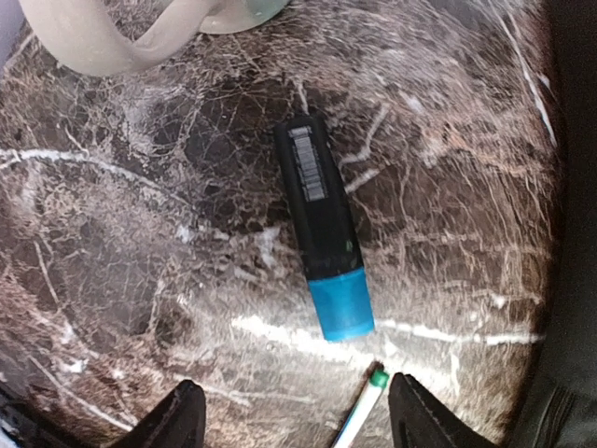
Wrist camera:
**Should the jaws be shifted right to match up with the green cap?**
Yes

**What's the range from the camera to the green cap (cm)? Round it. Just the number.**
16

